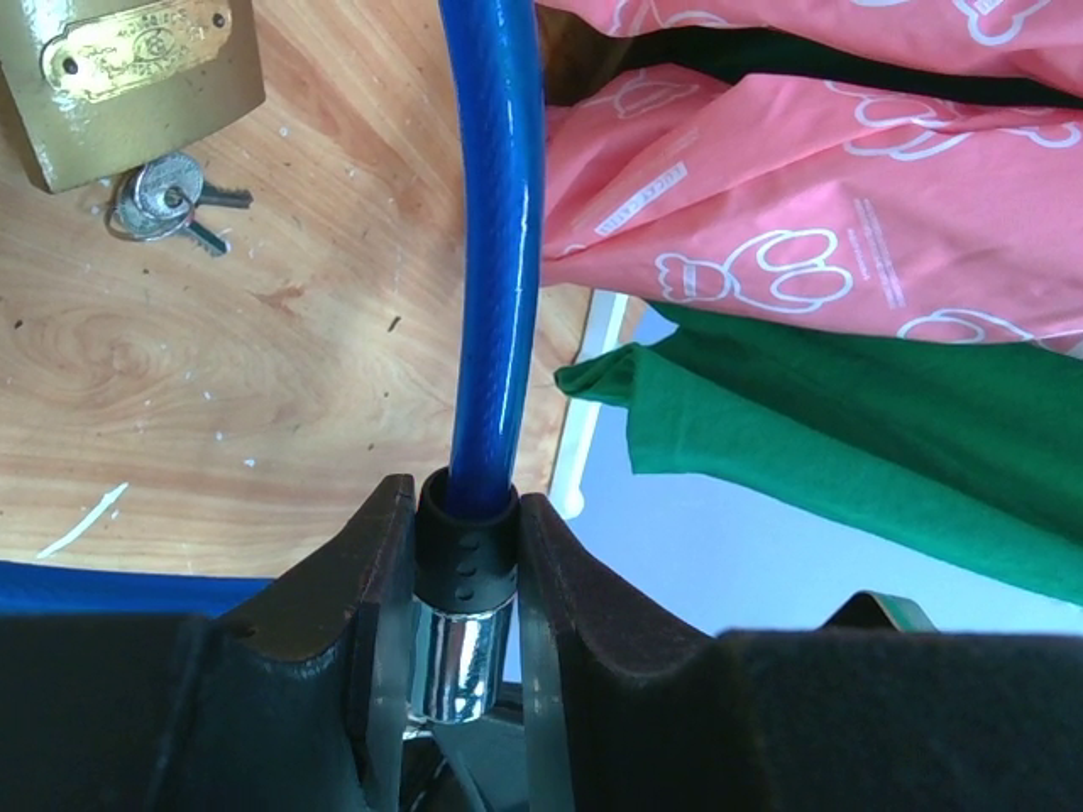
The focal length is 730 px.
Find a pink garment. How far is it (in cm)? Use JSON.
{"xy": [818, 203], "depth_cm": 22.9}
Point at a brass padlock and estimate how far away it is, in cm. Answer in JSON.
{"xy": [131, 76], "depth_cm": 16.2}
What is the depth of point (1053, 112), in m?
0.212
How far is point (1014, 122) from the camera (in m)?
0.208
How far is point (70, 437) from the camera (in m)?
0.214
